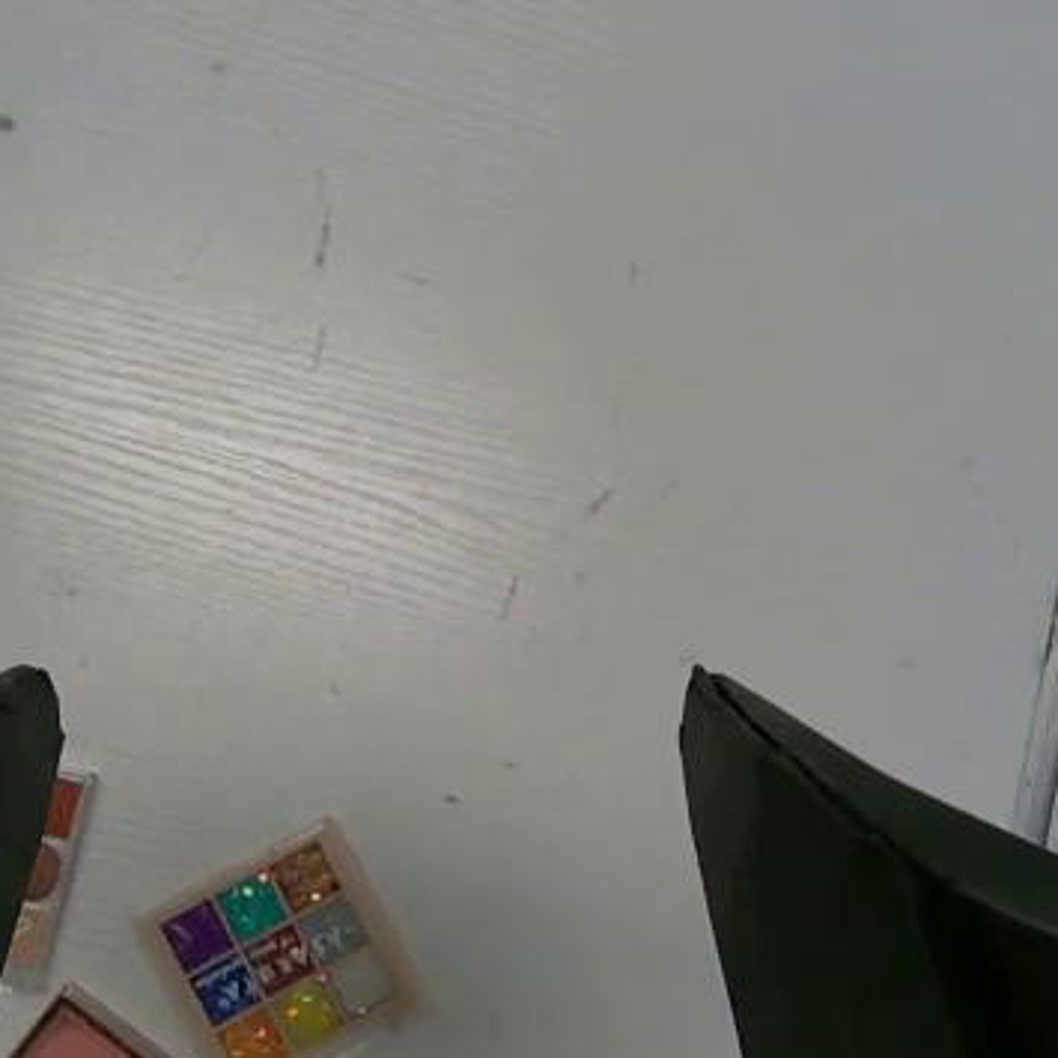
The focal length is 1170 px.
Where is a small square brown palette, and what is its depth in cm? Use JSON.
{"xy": [281, 964], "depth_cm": 37.5}
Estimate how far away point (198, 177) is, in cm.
38.9
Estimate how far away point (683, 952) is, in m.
0.387
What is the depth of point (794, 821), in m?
0.107
